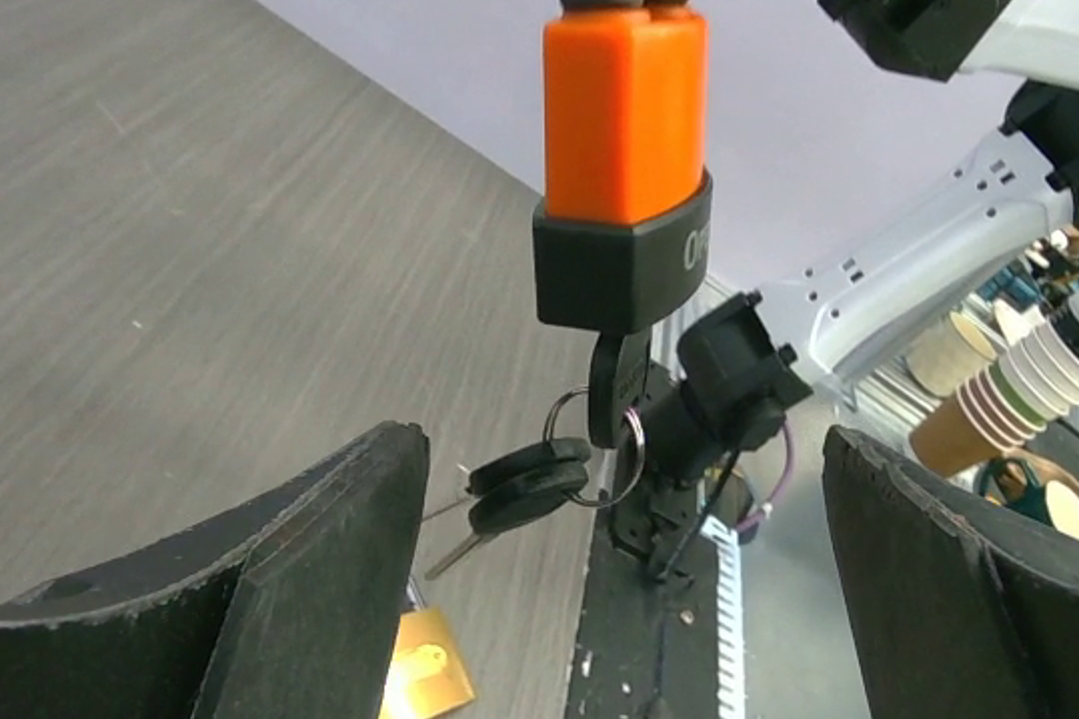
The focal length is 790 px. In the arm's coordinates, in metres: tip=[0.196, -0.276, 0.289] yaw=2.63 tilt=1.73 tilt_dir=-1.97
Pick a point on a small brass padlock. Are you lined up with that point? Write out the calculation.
Small brass padlock: at (429, 681)
Going straight down, the gripper lands: below the picture
Offset right in the picture ≈ 0.060 m
Offset up in the picture ≈ 0.084 m
Picture right, in the arm's axes = (cos(yaw), sin(yaw)) = (cos(2.63), sin(2.63)) = (-0.872, 0.490)
Picture up, in the arm's axes = (-sin(yaw), cos(yaw)) = (-0.490, -0.872)
Move = offset right · picture right + offset up · picture up = 0.060 · (-0.872, 0.490) + 0.084 · (-0.490, -0.872) = (-0.093, -0.044) m
Target = tip + move = (0.196, -0.276) + (-0.093, -0.044) = (0.103, -0.320) m
Length of the move = √((-0.093)² + (-0.044)²) = 0.103 m
Lined up (within 0.02 m)? 0.103 ≥ 0.02, so no
